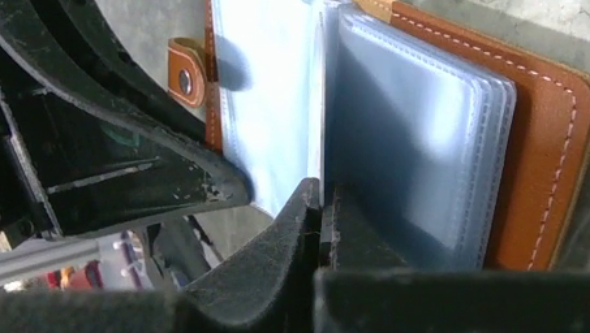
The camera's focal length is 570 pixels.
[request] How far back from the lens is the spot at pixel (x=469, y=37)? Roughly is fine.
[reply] From the lens, the spot at pixel (x=469, y=37) is about 11 cm away.
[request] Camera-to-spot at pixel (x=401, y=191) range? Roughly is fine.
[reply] The spot at pixel (x=401, y=191) sits 13 cm from the camera.
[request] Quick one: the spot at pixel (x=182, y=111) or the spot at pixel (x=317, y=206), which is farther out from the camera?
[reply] In this photo, of the spot at pixel (x=317, y=206) and the spot at pixel (x=182, y=111), the more distant one is the spot at pixel (x=182, y=111).
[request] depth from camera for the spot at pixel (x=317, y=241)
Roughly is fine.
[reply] The z-distance from the camera to the spot at pixel (x=317, y=241) is 11 cm.
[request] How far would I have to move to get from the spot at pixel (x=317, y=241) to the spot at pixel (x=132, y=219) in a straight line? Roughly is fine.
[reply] The real-world distance between the spot at pixel (x=317, y=241) and the spot at pixel (x=132, y=219) is approximately 15 cm.
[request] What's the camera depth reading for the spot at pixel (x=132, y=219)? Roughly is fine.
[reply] The camera is separated from the spot at pixel (x=132, y=219) by 24 cm.
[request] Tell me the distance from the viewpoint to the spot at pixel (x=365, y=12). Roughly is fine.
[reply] Along the camera's viewing axis, the spot at pixel (x=365, y=12) is 14 cm out.
